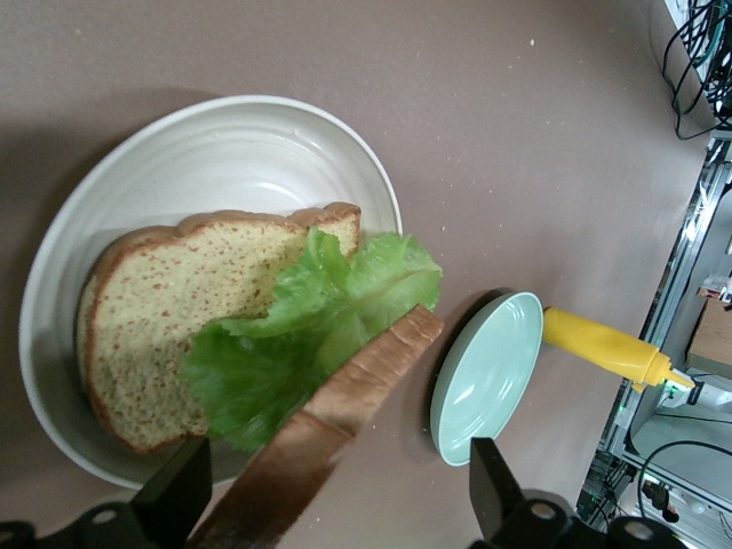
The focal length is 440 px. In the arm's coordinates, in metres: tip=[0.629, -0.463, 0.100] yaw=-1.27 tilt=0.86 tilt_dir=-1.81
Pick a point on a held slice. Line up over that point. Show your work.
Held slice: at (321, 435)
Spot straight below the gripper: (238, 361)
Offset right in the picture ≈ -0.011 m, ignoring height (the point only appears right of the landing spot because of the viewpoint)
Offset up in the picture ≈ 0.018 m, ignoring height (the point only appears below the landing spot because of the viewpoint)
Picture right, in the arm's axes = (cos(yaw), sin(yaw)) = (cos(-1.27), sin(-1.27)) = (0.296, -0.955)
Picture up, in the arm's axes = (-sin(yaw), cos(yaw)) = (0.955, 0.296)
Move = offset right · picture right + offset up · picture up = -0.011 · (0.296, -0.955) + 0.018 · (0.955, 0.296) = (0.014, 0.016) m
New position = tip + move = (0.629, -0.463) + (0.014, 0.016) = (0.643, -0.447) m
Distance to move = √(0.014² + 0.016²) = 0.021 m
Lined up already (within 0.02 m)? 0.021 ≥ 0.02, so no
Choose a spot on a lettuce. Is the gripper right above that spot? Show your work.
Lettuce: at (300, 339)
Spot straight below the gripper: (238, 361)
Offset right in the picture ≈ 0.030 m
Offset up in the picture ≈ 0.002 m
Picture right, in the arm's axes = (cos(yaw), sin(yaw)) = (cos(-1.27), sin(-1.27)) = (0.296, -0.955)
Picture up, in the arm's axes = (-sin(yaw), cos(yaw)) = (0.955, 0.296)
Move = offset right · picture right + offset up · picture up = 0.030 · (0.296, -0.955) + 0.002 · (0.955, 0.296) = (0.011, -0.028) m
New position = tip + move = (0.629, -0.463) + (0.011, -0.028) = (0.640, -0.491) m
Distance to move = √(0.011² + (-0.028)²) = 0.030 m
Lined up (within 0.02 m)? 0.030 ≥ 0.02, so no
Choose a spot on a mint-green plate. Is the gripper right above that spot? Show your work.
Mint-green plate: at (487, 379)
Spot straight below the gripper: (238, 361)
Offset right in the picture ≈ 0.303 m
Offset up in the picture ≈ -0.217 m
Picture right, in the arm's axes = (cos(yaw), sin(yaw)) = (cos(-1.27), sin(-1.27)) = (0.296, -0.955)
Picture up, in the arm's axes = (-sin(yaw), cos(yaw)) = (0.955, 0.296)
Move = offset right · picture right + offset up · picture up = 0.303 · (0.296, -0.955) + (-0.217) · (0.955, 0.296) = (-0.118, -0.354) m
New position = tip + move = (0.629, -0.463) + (-0.118, -0.354) = (0.511, -0.817) m
Distance to move = √((-0.118)² + (-0.354)²) = 0.373 m
Lined up (within 0.02 m)? 0.373 ≥ 0.02, so no
